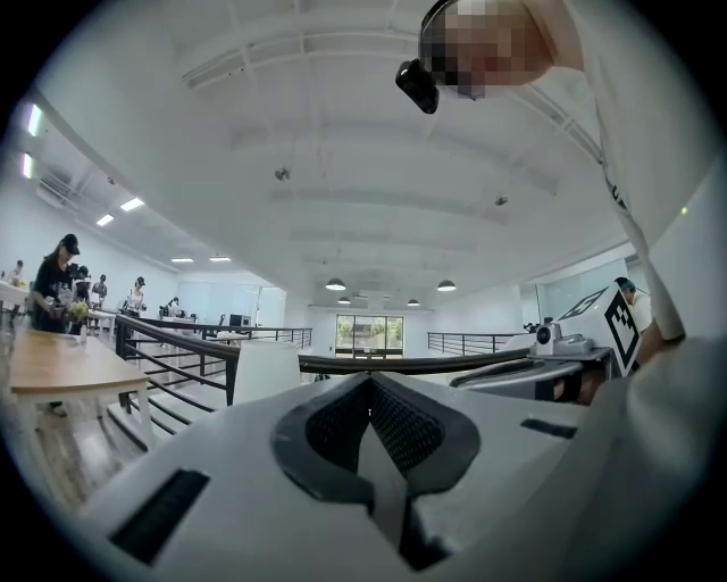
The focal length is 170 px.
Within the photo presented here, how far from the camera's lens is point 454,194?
289.0cm

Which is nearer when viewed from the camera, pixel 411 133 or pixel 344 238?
pixel 411 133

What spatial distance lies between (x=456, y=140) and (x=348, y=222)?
2.731 m

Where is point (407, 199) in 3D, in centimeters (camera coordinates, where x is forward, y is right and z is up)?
(319.8, 87.2, 182.2)

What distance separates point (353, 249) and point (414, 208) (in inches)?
82.95

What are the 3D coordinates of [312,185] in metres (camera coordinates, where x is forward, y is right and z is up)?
(2.797, -0.938, 1.893)

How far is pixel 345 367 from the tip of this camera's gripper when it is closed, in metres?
0.765

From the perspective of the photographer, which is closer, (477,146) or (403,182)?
(477,146)

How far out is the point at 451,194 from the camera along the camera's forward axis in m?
2.909

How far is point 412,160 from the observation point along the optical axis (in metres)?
2.282

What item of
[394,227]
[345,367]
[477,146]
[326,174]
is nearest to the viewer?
[345,367]

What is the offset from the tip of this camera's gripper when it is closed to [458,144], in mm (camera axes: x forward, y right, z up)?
(1758, 1360, 2154)

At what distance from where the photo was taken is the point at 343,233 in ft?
14.224

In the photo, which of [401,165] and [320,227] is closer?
[401,165]

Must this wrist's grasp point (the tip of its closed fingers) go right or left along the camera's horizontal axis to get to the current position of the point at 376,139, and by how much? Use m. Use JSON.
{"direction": "right", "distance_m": 0.165}

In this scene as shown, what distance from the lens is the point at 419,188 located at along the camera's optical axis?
9.404 ft

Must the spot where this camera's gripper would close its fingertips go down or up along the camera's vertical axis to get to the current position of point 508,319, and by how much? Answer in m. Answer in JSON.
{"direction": "down", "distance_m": 0.817}

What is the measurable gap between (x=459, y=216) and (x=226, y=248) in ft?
15.404

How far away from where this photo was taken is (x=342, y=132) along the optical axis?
1842 mm

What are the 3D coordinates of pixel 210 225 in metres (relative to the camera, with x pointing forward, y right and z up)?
(1.988, -2.315, 0.959)

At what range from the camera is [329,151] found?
214.2 centimetres

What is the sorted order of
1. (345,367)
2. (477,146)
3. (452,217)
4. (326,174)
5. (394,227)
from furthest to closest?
(394,227), (452,217), (326,174), (477,146), (345,367)

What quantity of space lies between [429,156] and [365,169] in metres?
1.060

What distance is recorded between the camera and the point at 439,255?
4.947 meters

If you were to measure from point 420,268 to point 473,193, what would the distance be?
3274mm

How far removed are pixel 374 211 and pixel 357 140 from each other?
1.661 m

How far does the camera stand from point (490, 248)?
429.9 centimetres
